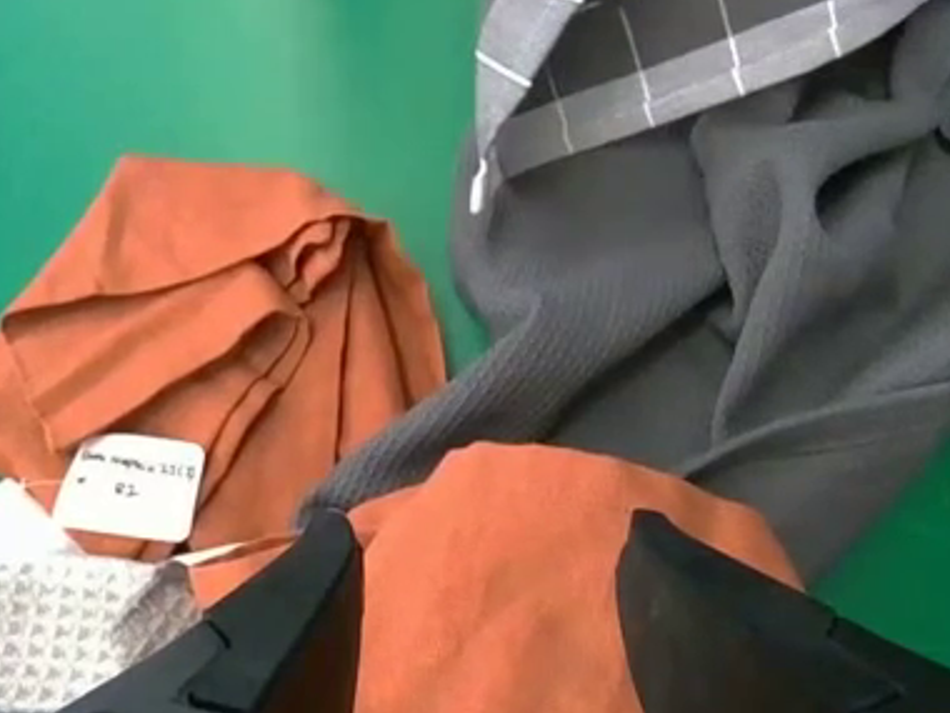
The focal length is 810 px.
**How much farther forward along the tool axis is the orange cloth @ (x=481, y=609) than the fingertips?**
Roughly 66 mm ahead of the tips.

